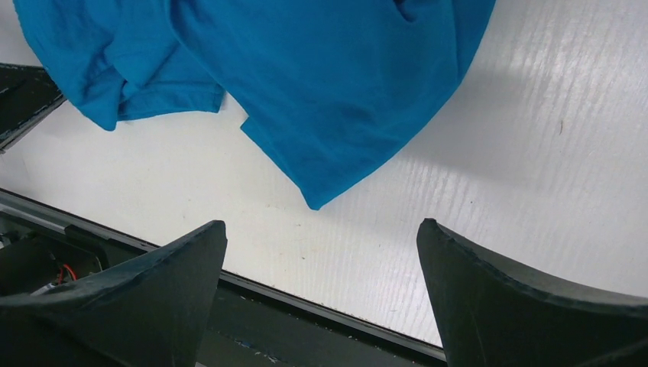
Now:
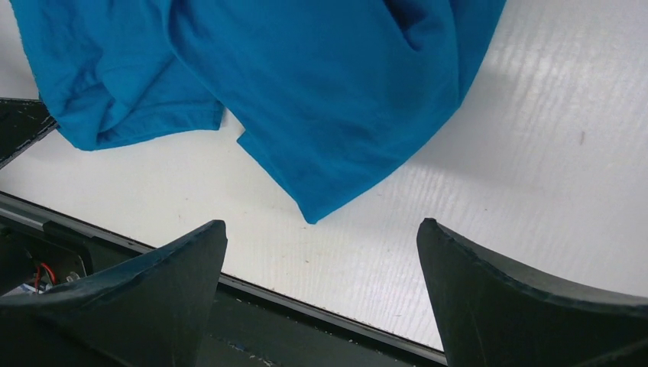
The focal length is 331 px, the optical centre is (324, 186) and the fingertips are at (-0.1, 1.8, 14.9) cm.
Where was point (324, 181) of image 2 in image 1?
[326, 166]
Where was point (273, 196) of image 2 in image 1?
[272, 191]
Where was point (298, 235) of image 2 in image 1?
[293, 232]
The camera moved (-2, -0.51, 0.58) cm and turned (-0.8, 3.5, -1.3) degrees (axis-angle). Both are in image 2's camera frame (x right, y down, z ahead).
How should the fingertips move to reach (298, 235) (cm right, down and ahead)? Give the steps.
Match in image 1: (293, 232)
Lens distortion: small
Without the rotation = (293, 232) rotated by (0.8, -3.5, 1.3) degrees = (272, 227)
Disparity in x = 272 - 298 = -26 px
Pixels from centre = 272 - 324 = -52 px
Depth = (focal length · move right - pixels from centre · move ahead) / disparity = (331 · (-2) - (-52) · 0.58) / (-26) = (-662 - (-30.16)) / (-26) = -631.84 / (-26) = 24.3 cm
Right of the camera = (x - centre x) · depth / focal length = (298 - 324) · 24.3 / 331 = -1.9 cm
Down from the camera = (y - centre y) · depth / focal length = (235 - 186) · 24.3 / 331 = 3.6 cm
From the fingertips = (right, down, depth) - fingertips = (-1.9, 3.6, 24.3) - (-0.1, 1.8, 14.9) = (-1.8, 1.8, 9.4) cm
Between the fingers? no
